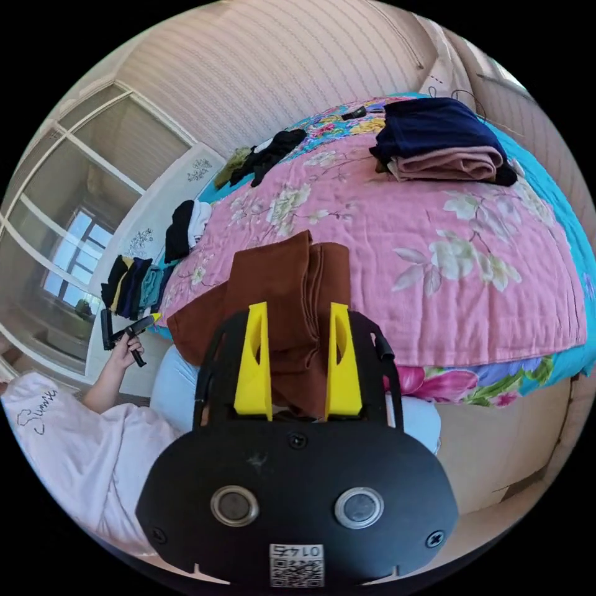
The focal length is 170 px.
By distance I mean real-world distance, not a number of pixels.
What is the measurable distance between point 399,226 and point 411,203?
66 mm

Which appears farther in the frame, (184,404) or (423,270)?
(184,404)

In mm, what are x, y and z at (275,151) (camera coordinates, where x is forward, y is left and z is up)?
(689, 119, 785)

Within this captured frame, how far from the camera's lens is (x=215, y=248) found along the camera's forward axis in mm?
573

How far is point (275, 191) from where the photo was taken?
0.519 metres

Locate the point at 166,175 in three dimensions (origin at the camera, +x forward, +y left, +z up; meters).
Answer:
(0.963, 1.117, 1.087)

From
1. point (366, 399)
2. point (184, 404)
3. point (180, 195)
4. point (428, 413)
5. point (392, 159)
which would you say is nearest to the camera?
point (366, 399)

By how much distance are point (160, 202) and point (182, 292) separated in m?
1.068

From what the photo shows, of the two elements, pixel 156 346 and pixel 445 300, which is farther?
pixel 156 346

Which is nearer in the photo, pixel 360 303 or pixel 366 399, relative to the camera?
pixel 366 399

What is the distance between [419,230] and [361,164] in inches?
11.28

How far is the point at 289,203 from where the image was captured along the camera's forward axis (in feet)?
1.460

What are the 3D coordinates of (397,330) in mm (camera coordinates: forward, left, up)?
(200, -127, -33)

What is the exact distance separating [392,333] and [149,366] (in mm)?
1637

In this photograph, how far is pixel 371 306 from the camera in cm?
22.4

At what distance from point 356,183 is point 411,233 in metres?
0.214

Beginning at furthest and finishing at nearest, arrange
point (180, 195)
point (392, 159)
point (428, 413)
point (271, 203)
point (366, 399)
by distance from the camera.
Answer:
point (180, 195)
point (271, 203)
point (392, 159)
point (428, 413)
point (366, 399)

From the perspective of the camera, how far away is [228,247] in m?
0.527

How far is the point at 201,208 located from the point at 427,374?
1.034 meters

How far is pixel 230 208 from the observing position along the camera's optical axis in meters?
0.672

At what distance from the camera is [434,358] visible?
16.9 cm

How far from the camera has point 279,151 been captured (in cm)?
68.2

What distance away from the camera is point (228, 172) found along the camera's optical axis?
100.2 centimetres
